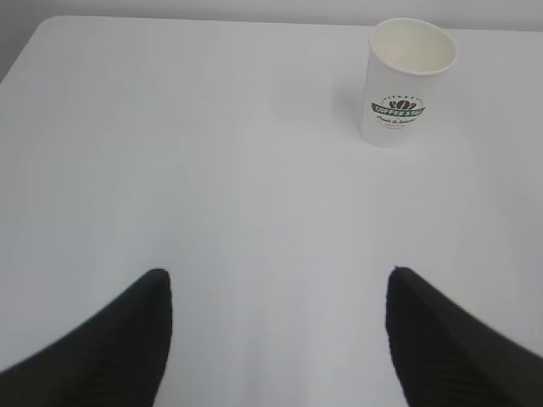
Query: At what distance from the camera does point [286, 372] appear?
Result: 289 mm
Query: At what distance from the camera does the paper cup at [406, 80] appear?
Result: 349 mm
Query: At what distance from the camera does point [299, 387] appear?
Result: 283 mm
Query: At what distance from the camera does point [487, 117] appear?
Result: 469 mm
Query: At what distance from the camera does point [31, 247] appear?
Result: 337 mm
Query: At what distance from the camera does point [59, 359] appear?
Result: 72 mm
